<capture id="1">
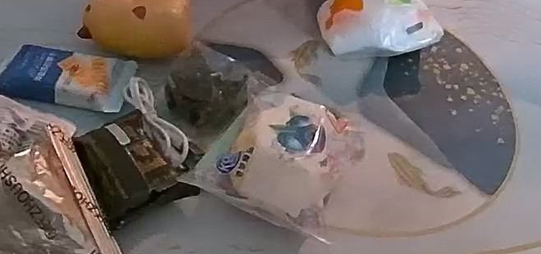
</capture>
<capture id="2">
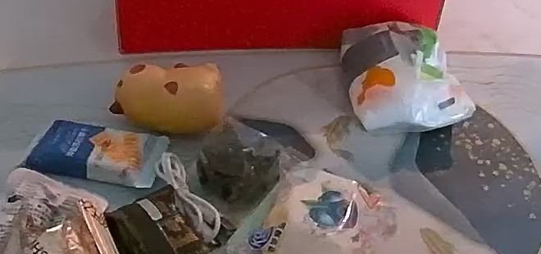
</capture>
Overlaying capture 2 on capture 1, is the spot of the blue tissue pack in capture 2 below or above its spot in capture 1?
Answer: Below
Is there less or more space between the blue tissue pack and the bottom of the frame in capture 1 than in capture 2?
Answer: More
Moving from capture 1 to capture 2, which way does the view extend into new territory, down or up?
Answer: Up
